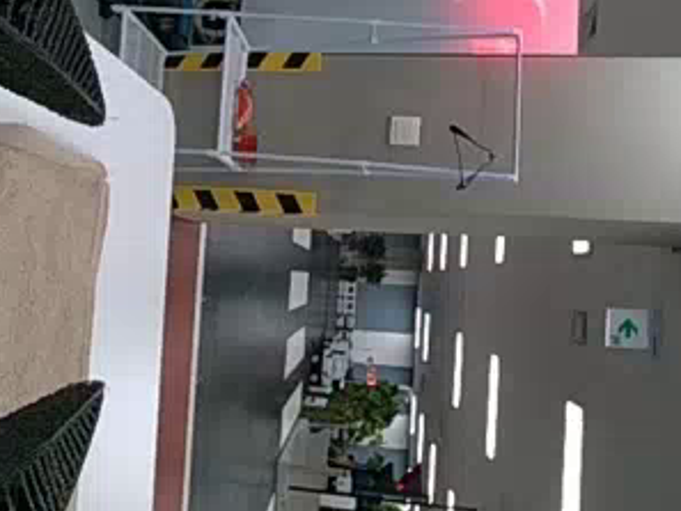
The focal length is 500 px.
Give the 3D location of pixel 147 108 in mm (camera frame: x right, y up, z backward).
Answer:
(-203, 154, -506)

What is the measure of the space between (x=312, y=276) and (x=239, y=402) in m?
4.635

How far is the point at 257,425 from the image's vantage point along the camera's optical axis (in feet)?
16.572

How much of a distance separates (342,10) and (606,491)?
3438 mm

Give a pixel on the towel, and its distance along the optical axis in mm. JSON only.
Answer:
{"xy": [17, 278], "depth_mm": 310}

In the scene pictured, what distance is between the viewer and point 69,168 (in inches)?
13.96

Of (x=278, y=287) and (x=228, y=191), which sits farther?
(x=278, y=287)

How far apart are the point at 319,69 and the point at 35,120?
79.11 inches

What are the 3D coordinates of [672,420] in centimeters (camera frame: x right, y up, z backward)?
(178.6, -89.3, -281.0)

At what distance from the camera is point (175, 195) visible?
2.192 m

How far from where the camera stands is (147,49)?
201.4 centimetres

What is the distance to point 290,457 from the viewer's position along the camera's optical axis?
22.981ft

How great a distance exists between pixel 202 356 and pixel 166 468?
0.743 metres

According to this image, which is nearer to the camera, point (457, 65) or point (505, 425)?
point (457, 65)

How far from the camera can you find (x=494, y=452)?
623.9cm

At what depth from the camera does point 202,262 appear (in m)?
3.107

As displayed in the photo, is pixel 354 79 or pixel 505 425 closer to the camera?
pixel 354 79

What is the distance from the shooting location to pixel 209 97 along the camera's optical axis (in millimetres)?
2189
